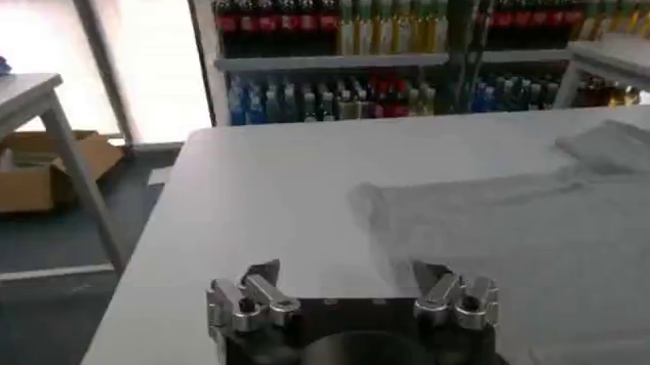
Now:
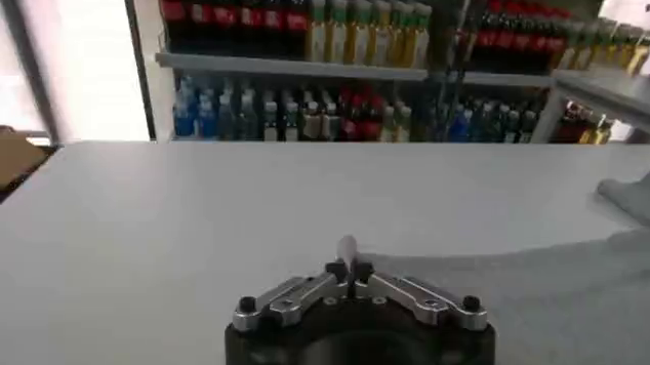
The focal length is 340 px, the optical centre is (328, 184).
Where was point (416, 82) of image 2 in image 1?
[438, 65]
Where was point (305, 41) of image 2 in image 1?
[336, 38]
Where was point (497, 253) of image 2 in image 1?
[473, 181]
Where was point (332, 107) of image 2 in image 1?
[363, 93]
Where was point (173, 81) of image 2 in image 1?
[226, 83]
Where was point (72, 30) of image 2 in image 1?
[138, 45]
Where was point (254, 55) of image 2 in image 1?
[294, 54]
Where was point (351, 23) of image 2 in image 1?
[375, 17]
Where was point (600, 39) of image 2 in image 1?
[621, 7]
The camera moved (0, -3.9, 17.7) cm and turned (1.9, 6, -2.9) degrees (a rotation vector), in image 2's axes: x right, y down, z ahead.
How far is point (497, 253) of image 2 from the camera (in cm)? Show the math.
Match in image 1: (473, 181)
Lens distortion: small
Corrected for the turn = (473, 181) rotated by (-1.9, -6, 2.9) degrees = (432, 198)
Shift in x = 432 - 497 = -65 px
Pixels from centre = 432 - 328 = 104 px
Depth = (focal length * move right - pixels from centre * move ahead) / shift = (340 * 0 - 104 * 17.7) / (-65) = (0 - 1840.8) / (-65) = -1840.8 / (-65) = 28.3 cm
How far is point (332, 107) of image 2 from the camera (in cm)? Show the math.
Match in image 1: (363, 93)
Lens distortion: small
Corrected for the turn = (363, 93) rotated by (-1.9, -6, 2.9) degrees = (331, 106)
Shift in x = 331 - 332 = -1 px, too small to triangulate
Estimated depth: about 119.0 cm
